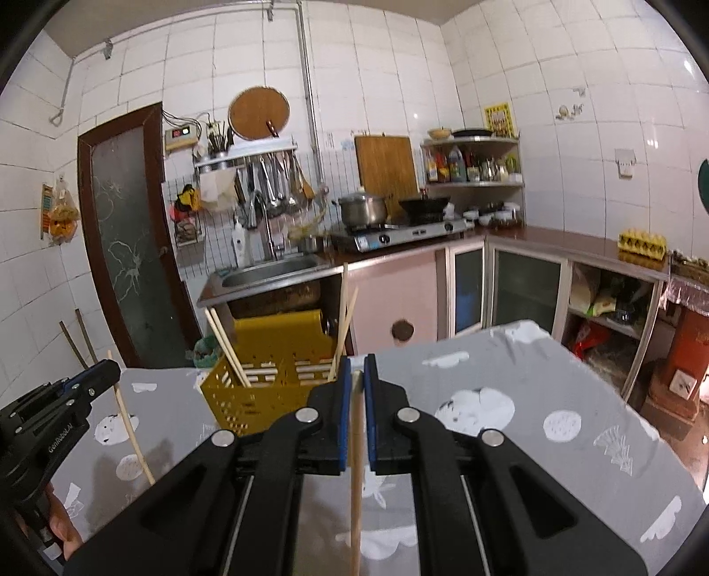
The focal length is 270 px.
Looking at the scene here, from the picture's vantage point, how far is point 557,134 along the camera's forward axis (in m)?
1.206

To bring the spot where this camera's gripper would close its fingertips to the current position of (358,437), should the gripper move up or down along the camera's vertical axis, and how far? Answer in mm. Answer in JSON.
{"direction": "down", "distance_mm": 27}

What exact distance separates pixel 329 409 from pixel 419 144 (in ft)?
6.920

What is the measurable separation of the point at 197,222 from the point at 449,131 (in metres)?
1.769

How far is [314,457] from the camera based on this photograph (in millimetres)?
62

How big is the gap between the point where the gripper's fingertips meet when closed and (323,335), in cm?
17.8

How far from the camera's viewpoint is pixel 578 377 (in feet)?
1.005

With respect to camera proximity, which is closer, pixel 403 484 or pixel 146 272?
pixel 403 484

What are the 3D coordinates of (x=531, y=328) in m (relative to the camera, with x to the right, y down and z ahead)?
(0.354, 0.077, 0.462)

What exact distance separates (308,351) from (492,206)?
79.86 inches

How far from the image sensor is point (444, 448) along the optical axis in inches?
2.32

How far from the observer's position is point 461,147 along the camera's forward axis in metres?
1.704

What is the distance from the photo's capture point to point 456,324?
61.55 inches

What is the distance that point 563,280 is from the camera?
3.434 feet

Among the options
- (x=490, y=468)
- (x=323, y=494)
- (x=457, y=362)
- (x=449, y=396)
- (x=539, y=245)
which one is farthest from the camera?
(x=539, y=245)

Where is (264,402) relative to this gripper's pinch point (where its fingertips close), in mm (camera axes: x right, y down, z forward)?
(-90, 72, 111)

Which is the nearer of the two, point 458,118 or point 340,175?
point 340,175

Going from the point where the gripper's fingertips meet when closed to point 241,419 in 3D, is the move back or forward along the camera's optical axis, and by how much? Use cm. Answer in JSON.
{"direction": "forward", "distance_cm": 12.0}

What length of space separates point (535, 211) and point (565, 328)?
0.936 meters

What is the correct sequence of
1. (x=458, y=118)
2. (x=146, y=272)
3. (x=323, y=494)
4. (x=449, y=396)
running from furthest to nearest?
(x=458, y=118)
(x=146, y=272)
(x=449, y=396)
(x=323, y=494)

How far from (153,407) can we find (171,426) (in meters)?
0.084

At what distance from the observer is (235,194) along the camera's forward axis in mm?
1297

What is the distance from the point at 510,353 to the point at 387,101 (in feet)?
6.208

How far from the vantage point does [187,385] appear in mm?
435

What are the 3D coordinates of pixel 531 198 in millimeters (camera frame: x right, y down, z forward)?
(1275, -669, 1593)

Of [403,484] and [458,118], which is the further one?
[458,118]

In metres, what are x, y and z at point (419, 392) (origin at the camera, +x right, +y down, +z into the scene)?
(0.094, 0.149, 0.372)
